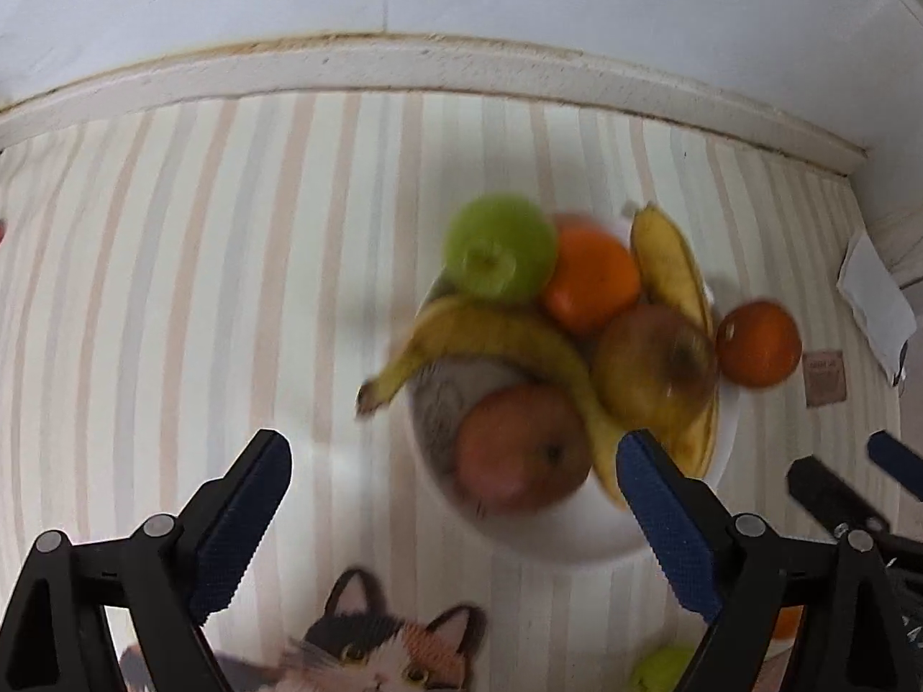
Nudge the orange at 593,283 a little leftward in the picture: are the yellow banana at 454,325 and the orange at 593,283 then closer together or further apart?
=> closer together
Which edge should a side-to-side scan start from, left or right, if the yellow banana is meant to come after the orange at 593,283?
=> right
